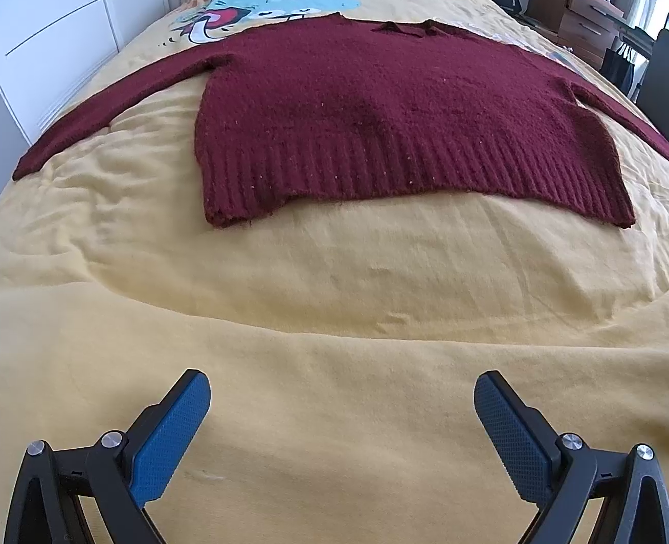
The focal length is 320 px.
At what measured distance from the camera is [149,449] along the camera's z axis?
63mm

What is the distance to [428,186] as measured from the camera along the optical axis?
0.197 meters

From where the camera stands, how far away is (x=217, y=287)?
0.564ft

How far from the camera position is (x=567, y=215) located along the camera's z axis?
0.642ft

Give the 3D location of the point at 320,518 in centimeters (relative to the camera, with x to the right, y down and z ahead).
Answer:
(-0.7, 11.5, 11.4)

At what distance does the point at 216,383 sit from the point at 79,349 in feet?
0.366

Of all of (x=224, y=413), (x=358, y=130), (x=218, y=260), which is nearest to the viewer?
(x=224, y=413)

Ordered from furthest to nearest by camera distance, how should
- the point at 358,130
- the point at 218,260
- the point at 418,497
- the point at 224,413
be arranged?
the point at 358,130 > the point at 218,260 > the point at 224,413 > the point at 418,497

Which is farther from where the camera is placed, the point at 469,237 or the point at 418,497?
the point at 469,237

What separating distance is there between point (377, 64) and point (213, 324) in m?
0.290

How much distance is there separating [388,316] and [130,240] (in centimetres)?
18.2

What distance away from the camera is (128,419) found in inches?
5.35

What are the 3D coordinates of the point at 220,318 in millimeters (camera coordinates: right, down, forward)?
(-62, 25, 163)

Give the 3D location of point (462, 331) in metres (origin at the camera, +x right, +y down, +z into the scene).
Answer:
(0.068, 0.031, 0.155)

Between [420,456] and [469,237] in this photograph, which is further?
[469,237]

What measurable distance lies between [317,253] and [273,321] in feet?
0.153

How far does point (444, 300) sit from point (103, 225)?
0.834ft

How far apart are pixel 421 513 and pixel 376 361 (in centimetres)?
8.2

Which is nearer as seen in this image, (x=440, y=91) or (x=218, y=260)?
(x=218, y=260)

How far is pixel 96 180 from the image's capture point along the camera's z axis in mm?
228

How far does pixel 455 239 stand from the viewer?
18.3 centimetres

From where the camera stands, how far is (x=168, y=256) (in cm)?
18.3

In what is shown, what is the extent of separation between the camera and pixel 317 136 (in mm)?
214
